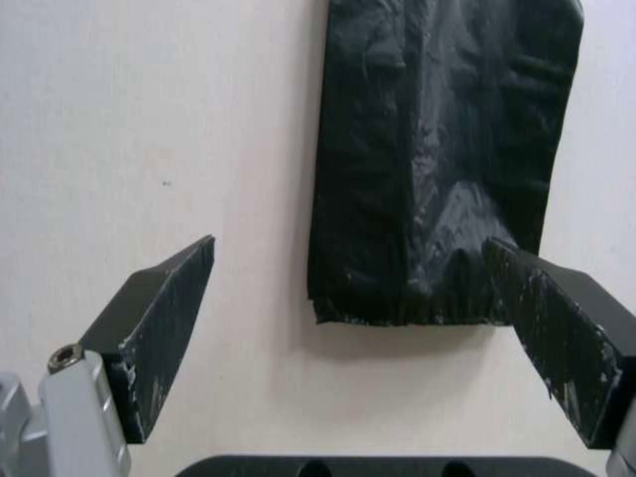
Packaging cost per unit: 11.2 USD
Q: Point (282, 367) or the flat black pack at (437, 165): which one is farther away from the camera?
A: point (282, 367)
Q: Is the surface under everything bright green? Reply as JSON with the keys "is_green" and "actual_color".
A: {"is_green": false, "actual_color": "off-white"}
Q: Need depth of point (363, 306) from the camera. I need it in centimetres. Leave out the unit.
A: 34.3
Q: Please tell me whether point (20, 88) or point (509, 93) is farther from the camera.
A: point (509, 93)
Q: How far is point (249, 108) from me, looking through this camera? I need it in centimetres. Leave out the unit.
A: 34.5
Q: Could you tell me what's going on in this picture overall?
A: A robot gripper's two dark, scuffed fingers are spread above a pale, plain surface. Between and beyond them is a shiny black item that looks like a plastic-wrapped package or bag, running off the top of the view.
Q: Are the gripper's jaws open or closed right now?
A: Open, fingers spread apart
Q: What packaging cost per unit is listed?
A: 11.2 USD
